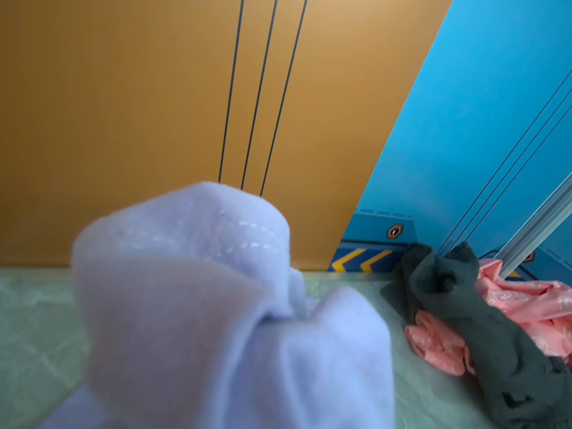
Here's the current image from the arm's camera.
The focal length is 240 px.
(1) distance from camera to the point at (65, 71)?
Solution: 28.3 centimetres
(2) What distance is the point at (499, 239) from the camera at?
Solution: 68.9 centimetres
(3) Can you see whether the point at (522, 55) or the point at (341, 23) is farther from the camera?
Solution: the point at (522, 55)
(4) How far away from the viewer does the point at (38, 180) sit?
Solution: 34.3 centimetres
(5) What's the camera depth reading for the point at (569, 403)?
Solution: 32.2 centimetres
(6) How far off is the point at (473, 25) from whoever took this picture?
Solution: 34.3 centimetres
